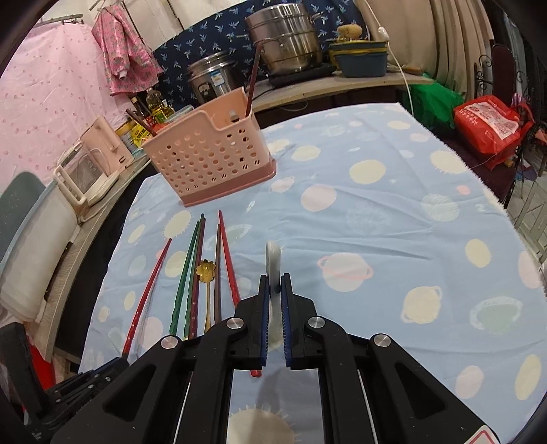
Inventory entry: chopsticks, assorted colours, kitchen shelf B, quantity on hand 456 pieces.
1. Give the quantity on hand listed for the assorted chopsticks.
The entry lists 456 pieces on hand.
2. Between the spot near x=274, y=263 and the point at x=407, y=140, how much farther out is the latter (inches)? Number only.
6.8
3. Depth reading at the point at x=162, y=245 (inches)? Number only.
12.6
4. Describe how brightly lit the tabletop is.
Brightly and fairly evenly lit
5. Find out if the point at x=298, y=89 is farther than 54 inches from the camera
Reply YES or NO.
NO
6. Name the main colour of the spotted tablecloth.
Light blue
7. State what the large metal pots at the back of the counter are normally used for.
They are normally used for cooking food.
